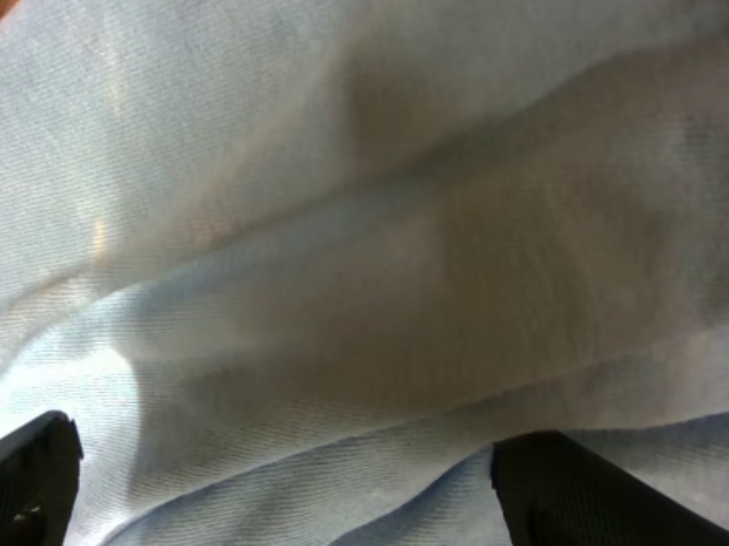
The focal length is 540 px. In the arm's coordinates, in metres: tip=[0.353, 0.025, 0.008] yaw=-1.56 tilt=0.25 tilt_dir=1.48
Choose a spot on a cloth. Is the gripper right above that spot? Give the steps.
Cloth: pixel (332, 213)
Where the gripper would land: (297, 406)
Error right in the image ≈ 0.004 m
Error up in the image ≈ 0.038 m
Image right, in the arm's axes = (cos(yaw), sin(yaw)) = (cos(-1.56), sin(-1.56)) = (0.011, -1.000)
Image up, in the arm's axes = (-sin(yaw), cos(yaw)) = (1.000, 0.011)
Move = error right * image right + error up * image up = 0.004 * (0.011, -1.000) + 0.038 * (1.000, 0.011) = (0.038, -0.004) m
New position = tip + move = (0.353, 0.025) + (0.038, -0.004) = (0.391, 0.021) m
Length of the move = sqrt(0.038^2 + (-0.004)^2) = 0.038 m
Lined up (within 0.02 m)? 0.038 >= 0.02, so no
